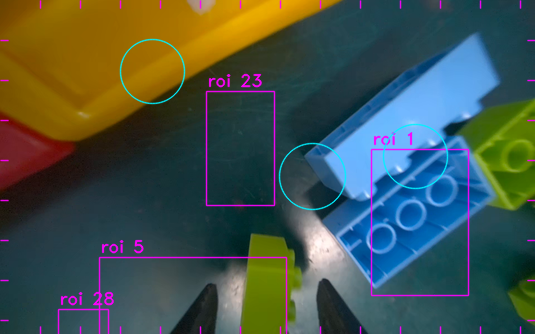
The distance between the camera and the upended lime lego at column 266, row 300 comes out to 76 mm.
